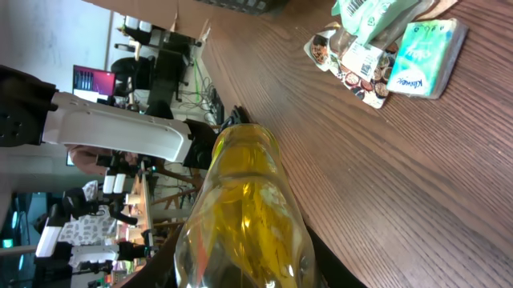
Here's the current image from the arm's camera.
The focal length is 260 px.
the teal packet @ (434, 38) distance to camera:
0.256m.
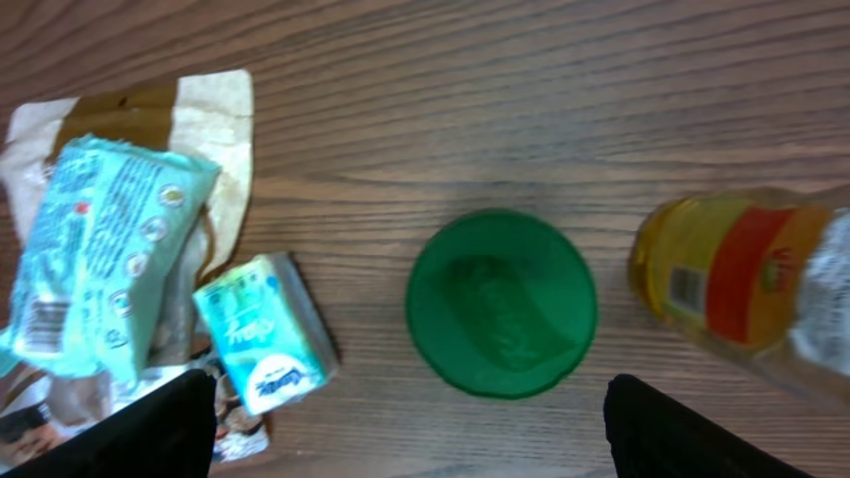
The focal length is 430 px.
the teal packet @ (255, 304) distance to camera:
0.222m.
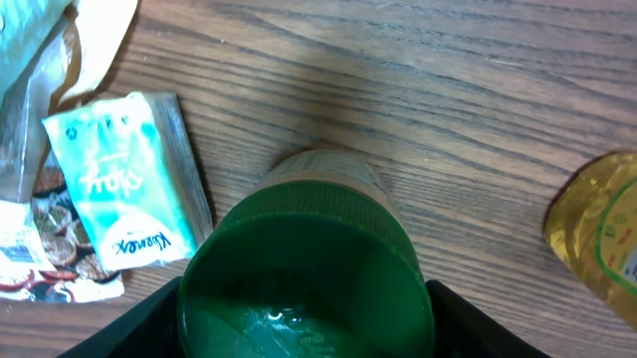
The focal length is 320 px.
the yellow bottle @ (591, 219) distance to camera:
0.127m.
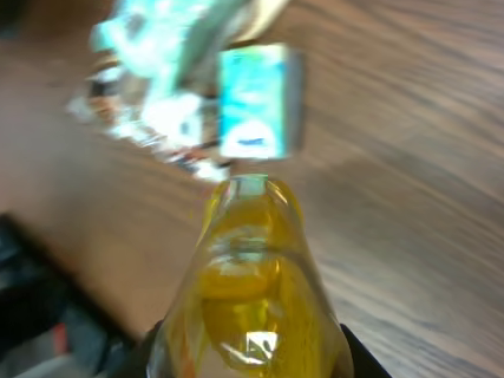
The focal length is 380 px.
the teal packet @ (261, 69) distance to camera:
0.254m.
